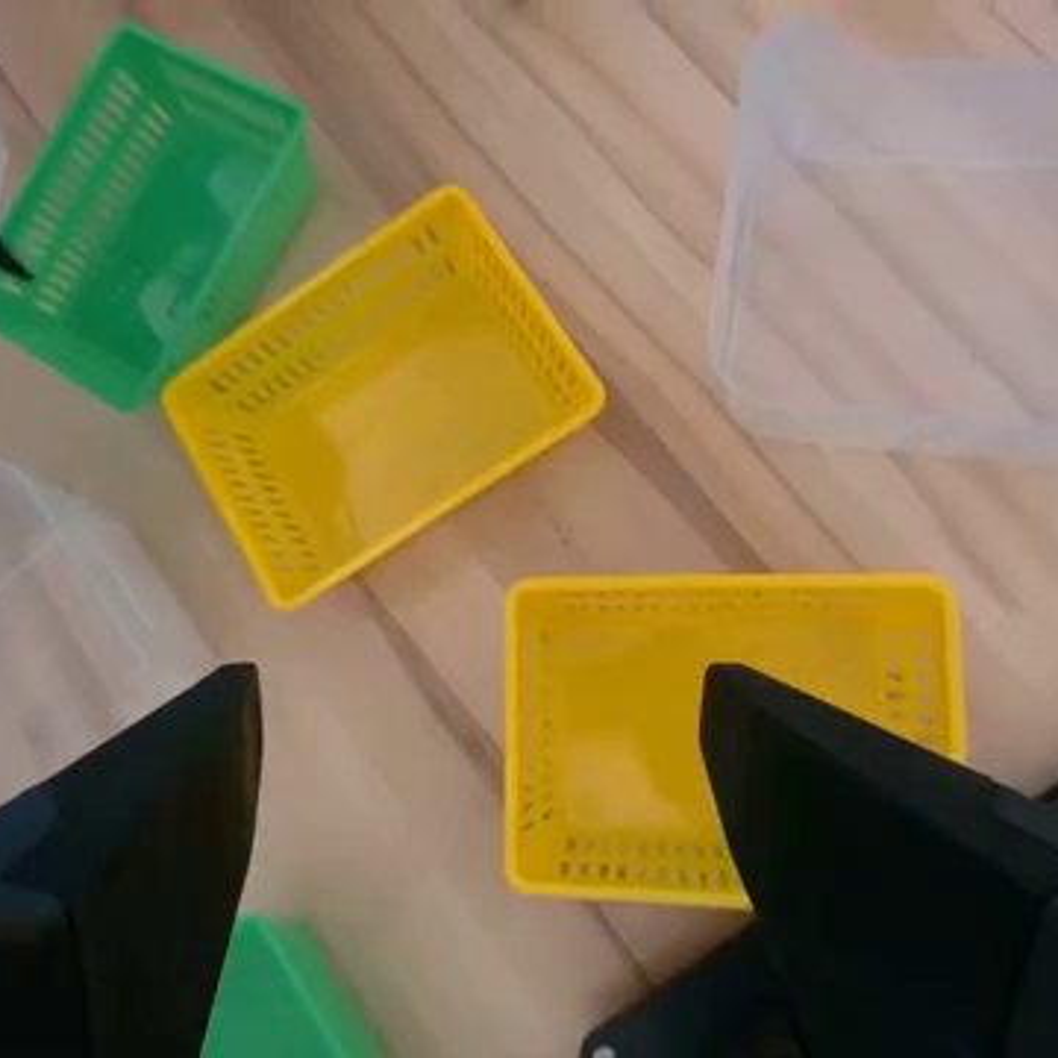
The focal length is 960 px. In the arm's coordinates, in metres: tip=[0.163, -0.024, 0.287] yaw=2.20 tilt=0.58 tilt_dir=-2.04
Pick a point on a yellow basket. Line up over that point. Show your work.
Yellow basket: pixel (401, 383)
Spot straight below the gripper: (632, 689)
Gap right in the image ≈ -0.099 m
Gap up in the image ≈ 0.138 m
Image right, in the arm's axes = (cos(yaw), sin(yaw)) = (cos(2.20), sin(2.20)) = (-0.589, 0.808)
Image up, in the arm's axes = (-sin(yaw), cos(yaw)) = (-0.808, -0.589)
Move = gap right × image right + gap up × image up = -0.099 × (-0.589, 0.808) + 0.138 × (-0.808, -0.589) = (-0.053, -0.161) m
Target = tip + move = (0.163, -0.024) + (-0.053, -0.161) = (0.110, -0.185) m
Length of the move = √((-0.053)² + (-0.161)²) = 0.169 m
Lined up to begin with (within 0.02 m)? 0.169 ≥ 0.02, so no
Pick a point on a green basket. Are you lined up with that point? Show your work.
Green basket: pixel (166, 195)
Spot straight below the gripper: (632, 689)
Gap right in the image ≈ -0.222 m
Gap up in the image ≈ 0.246 m
Image right, in the arm's axes = (cos(yaw), sin(yaw)) = (cos(2.20), sin(2.20)) = (-0.589, 0.808)
Image up, in the arm's axes = (-sin(yaw), cos(yaw)) = (-0.808, -0.589)
Move = gap right × image right + gap up × image up = -0.222 × (-0.589, 0.808) + 0.246 × (-0.808, -0.589) = (-0.068, -0.324) m
Target = tip + move = (0.163, -0.024) + (-0.068, -0.324) = (0.095, -0.348) m
Length of the move = √((-0.068)² + (-0.324)²) = 0.331 m
Lined up (within 0.02 m)? 0.331 ≥ 0.02, so no
